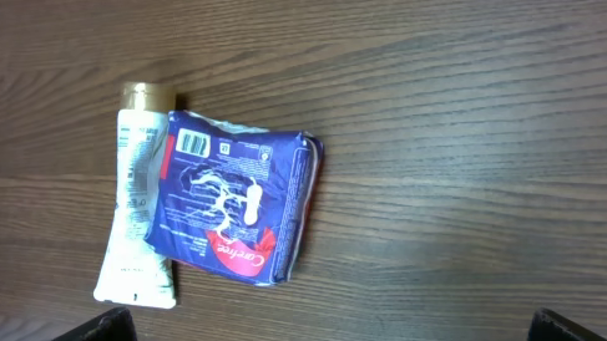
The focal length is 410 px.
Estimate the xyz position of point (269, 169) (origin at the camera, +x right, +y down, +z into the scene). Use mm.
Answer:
(-26, 0, 318)

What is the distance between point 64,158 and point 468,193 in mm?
428

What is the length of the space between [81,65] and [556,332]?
511 mm

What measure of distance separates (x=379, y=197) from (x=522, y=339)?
157mm

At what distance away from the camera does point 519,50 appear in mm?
311

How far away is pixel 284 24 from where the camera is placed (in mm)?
383

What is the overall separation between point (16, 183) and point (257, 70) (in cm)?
32.7

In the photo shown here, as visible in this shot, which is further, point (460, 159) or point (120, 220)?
point (120, 220)

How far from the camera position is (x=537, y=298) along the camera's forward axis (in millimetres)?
295

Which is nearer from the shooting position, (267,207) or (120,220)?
(267,207)

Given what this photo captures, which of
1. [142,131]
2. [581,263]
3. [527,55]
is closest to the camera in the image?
[581,263]

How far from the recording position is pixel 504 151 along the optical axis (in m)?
0.310

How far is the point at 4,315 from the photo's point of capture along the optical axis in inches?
19.15

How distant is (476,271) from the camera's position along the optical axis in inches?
12.25

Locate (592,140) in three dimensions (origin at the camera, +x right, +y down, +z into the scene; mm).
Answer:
(218, -23, 289)

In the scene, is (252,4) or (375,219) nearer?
(375,219)

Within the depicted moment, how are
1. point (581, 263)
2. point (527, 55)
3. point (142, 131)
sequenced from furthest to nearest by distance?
point (142, 131) → point (527, 55) → point (581, 263)

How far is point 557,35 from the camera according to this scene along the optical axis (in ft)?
0.991

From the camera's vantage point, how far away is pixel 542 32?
12.05 inches

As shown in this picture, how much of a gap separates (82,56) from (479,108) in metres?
0.420

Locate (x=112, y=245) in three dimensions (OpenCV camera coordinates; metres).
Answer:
(-0.177, 0.071, 0.386)

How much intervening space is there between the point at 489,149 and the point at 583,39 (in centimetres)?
10.8

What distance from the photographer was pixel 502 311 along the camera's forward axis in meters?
0.303
